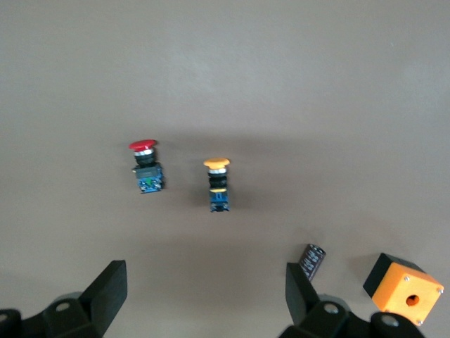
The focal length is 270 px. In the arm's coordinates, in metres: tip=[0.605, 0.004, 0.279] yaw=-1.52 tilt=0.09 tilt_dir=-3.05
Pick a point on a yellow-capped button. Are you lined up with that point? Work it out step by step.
Yellow-capped button: at (217, 184)
Where the gripper would land: (217, 175)
Error right in the picture ≈ 0.000 m
Error up in the picture ≈ -0.013 m
Picture right, in the arm's axes = (cos(yaw), sin(yaw)) = (cos(-1.52), sin(-1.52)) = (0.051, -0.999)
Picture up, in the arm's axes = (-sin(yaw), cos(yaw)) = (0.999, 0.051)
Move = error right × picture right + error up × picture up = 0.000 × (0.051, -0.999) + (-0.013) × (0.999, 0.051) = (-0.013, -0.001) m
Target = tip + move = (0.605, 0.004) + (-0.013, -0.001) = (0.592, 0.003) m
Length of the move = √((-0.013)² + (-0.001)²) = 0.013 m
Lined up (within 0.02 m)? 0.013 < 0.02, so yes
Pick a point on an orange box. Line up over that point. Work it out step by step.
Orange box: at (404, 292)
Where the gripper would land: (217, 175)
Error right in the picture ≈ 0.293 m
Error up in the picture ≈ -0.186 m
Picture right, in the arm's axes = (cos(yaw), sin(yaw)) = (cos(-1.52), sin(-1.52)) = (0.051, -0.999)
Picture up, in the arm's axes = (-sin(yaw), cos(yaw)) = (0.999, 0.051)
Move = error right × picture right + error up × picture up = 0.293 × (0.051, -0.999) + (-0.186) × (0.999, 0.051) = (-0.171, -0.302) m
Target = tip + move = (0.605, 0.004) + (-0.171, -0.302) = (0.434, -0.298) m
Length of the move = √((-0.171)² + (-0.302)²) = 0.347 m
Already lined up (within 0.02 m)? 0.347 ≥ 0.02, so no
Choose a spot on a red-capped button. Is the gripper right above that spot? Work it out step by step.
Red-capped button: at (145, 165)
Where the gripper would land: (217, 175)
Error right in the picture ≈ -0.110 m
Error up in the picture ≈ 0.017 m
Picture right, in the arm's axes = (cos(yaw), sin(yaw)) = (cos(-1.52), sin(-1.52)) = (0.051, -0.999)
Picture up, in the arm's axes = (-sin(yaw), cos(yaw)) = (0.999, 0.051)
Move = error right × picture right + error up × picture up = -0.110 × (0.051, -0.999) + 0.017 × (0.999, 0.051) = (0.011, 0.111) m
Target = tip + move = (0.605, 0.004) + (0.011, 0.111) = (0.616, 0.115) m
Length of the move = √(0.011² + 0.111²) = 0.112 m
Lined up (within 0.02 m)? 0.112 ≥ 0.02, so no
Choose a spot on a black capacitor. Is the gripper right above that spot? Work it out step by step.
Black capacitor: at (313, 261)
Where the gripper would land: (217, 175)
Error right in the picture ≈ 0.157 m
Error up in the picture ≈ -0.149 m
Picture right, in the arm's axes = (cos(yaw), sin(yaw)) = (cos(-1.52), sin(-1.52)) = (0.051, -0.999)
Picture up, in the arm's axes = (-sin(yaw), cos(yaw)) = (0.999, 0.051)
Move = error right × picture right + error up × picture up = 0.157 × (0.051, -0.999) + (-0.149) × (0.999, 0.051) = (-0.141, -0.164) m
Target = tip + move = (0.605, 0.004) + (-0.141, -0.164) = (0.464, -0.160) m
Length of the move = √((-0.141)² + (-0.164)²) = 0.216 m
Lined up (within 0.02 m)? 0.216 ≥ 0.02, so no
